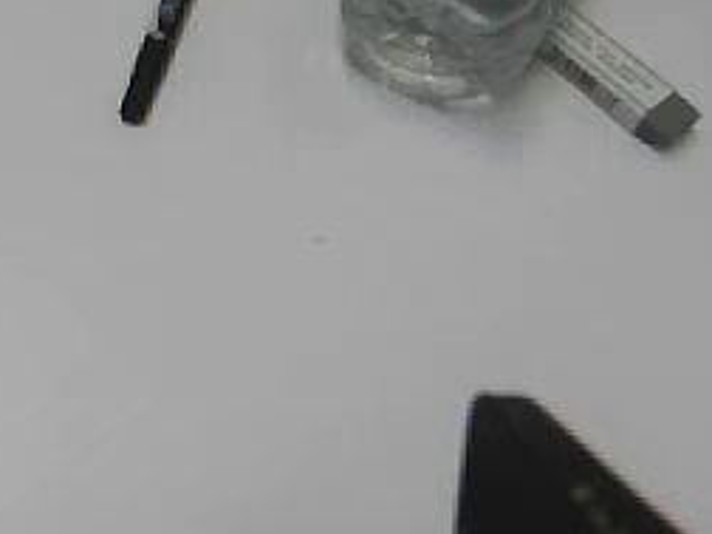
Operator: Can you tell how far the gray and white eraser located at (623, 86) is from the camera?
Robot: 41.5 centimetres.
